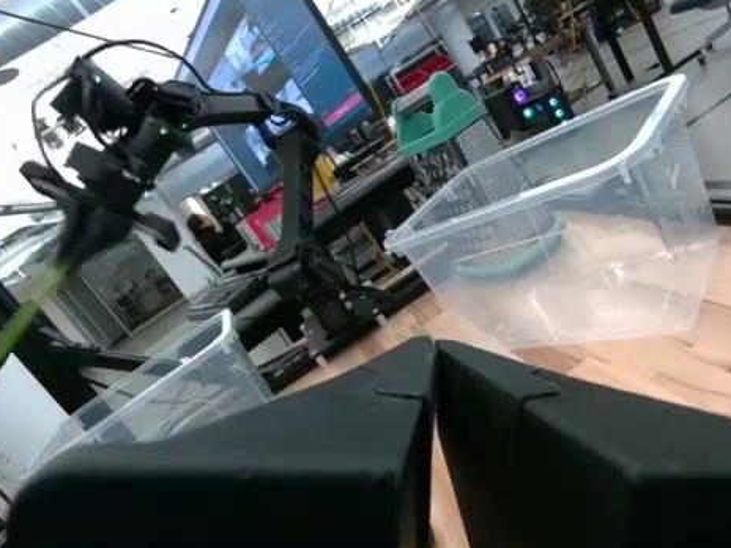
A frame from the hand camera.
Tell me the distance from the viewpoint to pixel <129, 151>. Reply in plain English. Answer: The distance between the lens and pixel <129, 151> is 59.8 cm.
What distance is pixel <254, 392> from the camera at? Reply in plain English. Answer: Pixel <254, 392> sits 59.3 cm from the camera.
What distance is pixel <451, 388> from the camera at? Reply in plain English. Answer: The z-distance from the camera to pixel <451, 388> is 9.3 cm.
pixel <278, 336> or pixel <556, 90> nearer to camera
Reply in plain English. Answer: Of the two, pixel <278, 336> and pixel <556, 90>, the one nearest the camera is pixel <278, 336>.
